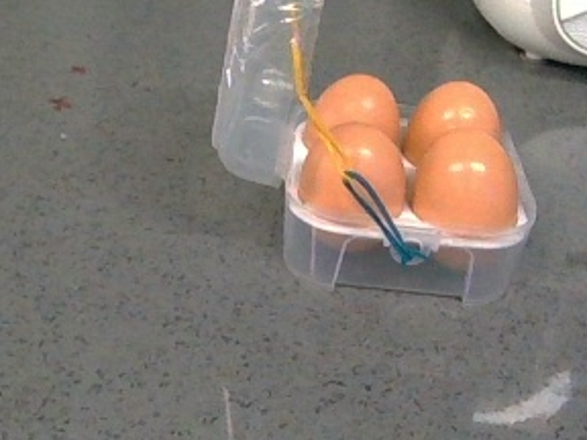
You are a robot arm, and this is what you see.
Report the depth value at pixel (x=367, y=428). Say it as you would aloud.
Twenty-seven centimetres
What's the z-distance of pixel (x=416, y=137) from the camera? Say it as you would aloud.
Thirty-six centimetres
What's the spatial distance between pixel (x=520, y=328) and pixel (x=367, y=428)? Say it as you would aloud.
Nine centimetres
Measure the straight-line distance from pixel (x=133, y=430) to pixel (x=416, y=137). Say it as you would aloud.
Eighteen centimetres
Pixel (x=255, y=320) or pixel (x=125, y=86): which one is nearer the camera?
Pixel (x=255, y=320)
